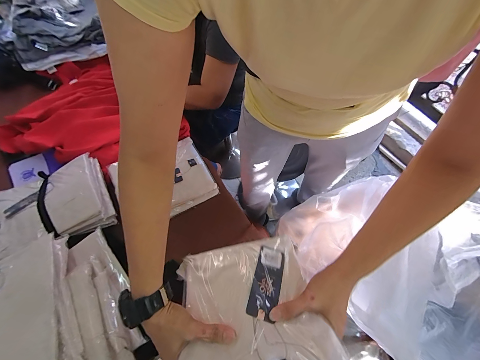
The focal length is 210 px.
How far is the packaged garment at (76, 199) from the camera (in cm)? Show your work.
Endpoints: (66, 163), (89, 231)
Physical size ≈ 19.8 cm
Apparent size = √((89 - 66)² + (231 - 163)²) = 72 px
Distance from the camera = focal length × physical size / apparent size = 210 × 19.8 / 72 = 57.8 cm
